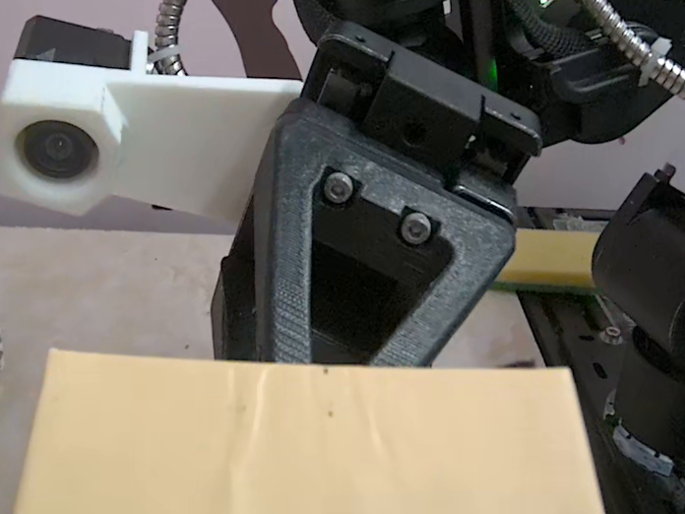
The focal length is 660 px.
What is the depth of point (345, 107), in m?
0.174
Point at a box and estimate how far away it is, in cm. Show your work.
Location: (240, 498)
Edge pixels: (20, 488), (603, 510)
Span in pixels = sqrt((603 - 20)^2 + (510 - 488)^2) = 583 px
Physical span ≈ 7.4 cm
Distance from the camera = focal length * physical span / span in pixels = 660 * 7.4 / 583 = 8.4 cm
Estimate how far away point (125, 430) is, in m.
0.087
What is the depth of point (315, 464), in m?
0.086
